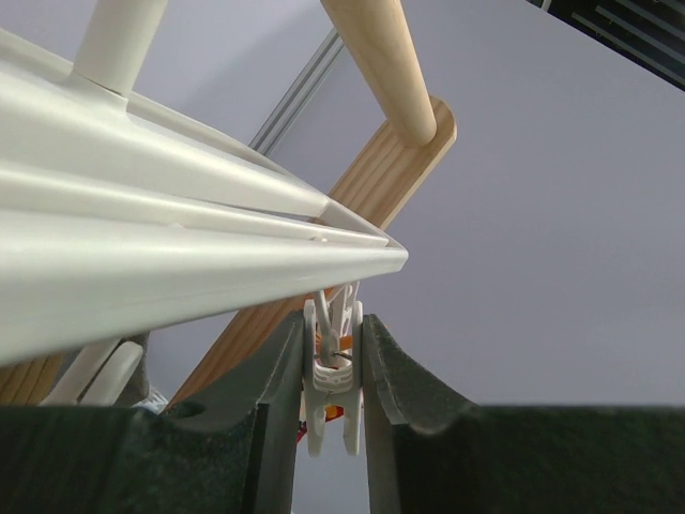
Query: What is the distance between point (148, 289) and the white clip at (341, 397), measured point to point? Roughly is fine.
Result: Roughly 7 centimetres in a straight line.
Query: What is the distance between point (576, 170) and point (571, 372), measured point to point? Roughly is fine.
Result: Roughly 32 centimetres in a straight line.
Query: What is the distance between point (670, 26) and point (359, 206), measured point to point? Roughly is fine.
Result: Roughly 304 centimetres in a straight line.
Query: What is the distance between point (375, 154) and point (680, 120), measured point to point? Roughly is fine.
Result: Roughly 66 centimetres in a straight line.
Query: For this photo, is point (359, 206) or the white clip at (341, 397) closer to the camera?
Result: The white clip at (341, 397), by the look of it.
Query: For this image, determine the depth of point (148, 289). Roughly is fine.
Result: It's about 8 centimetres away.
